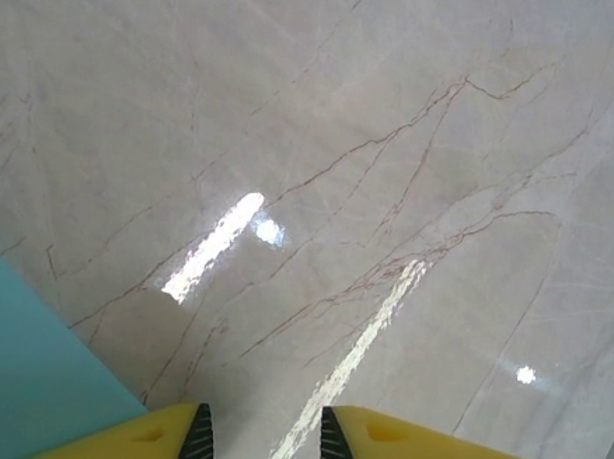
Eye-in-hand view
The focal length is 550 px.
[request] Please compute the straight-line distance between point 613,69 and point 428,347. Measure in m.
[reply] About 0.116 m apart.
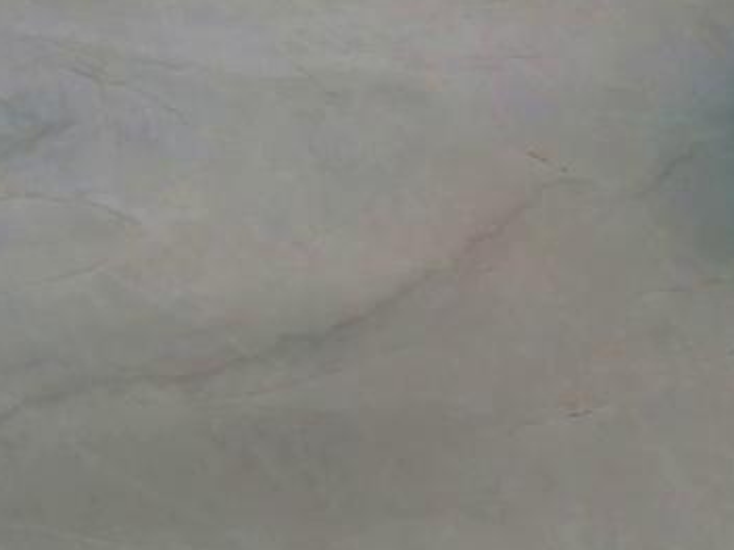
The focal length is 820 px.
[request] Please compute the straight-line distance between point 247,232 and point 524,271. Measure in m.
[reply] About 0.106 m apart.
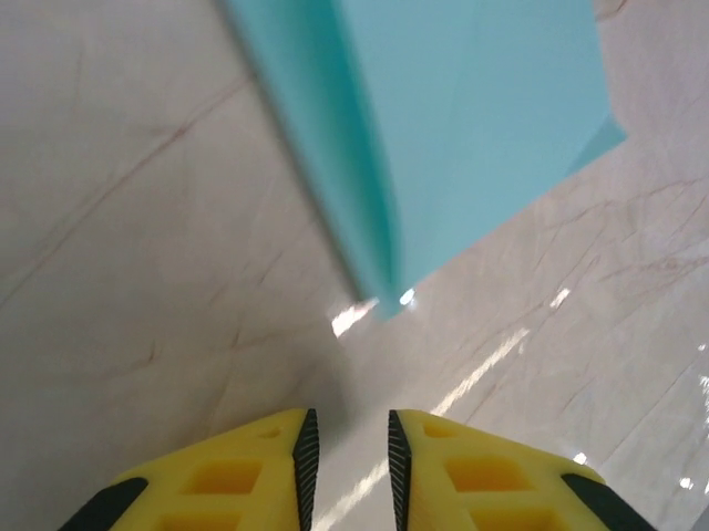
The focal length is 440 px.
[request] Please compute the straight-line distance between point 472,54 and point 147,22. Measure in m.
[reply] About 0.067 m apart.
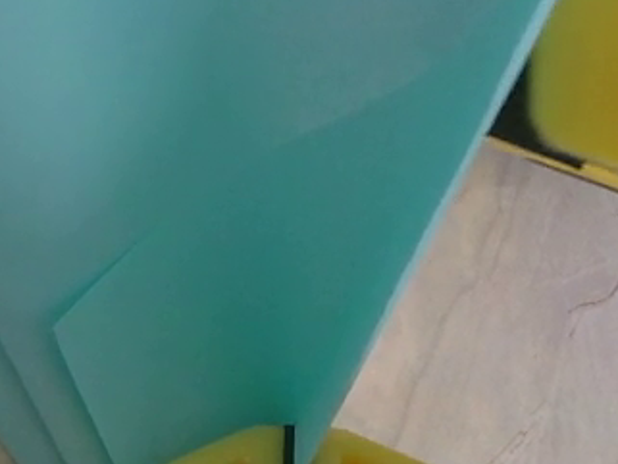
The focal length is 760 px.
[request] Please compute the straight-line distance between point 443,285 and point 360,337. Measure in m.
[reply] About 0.041 m apart.
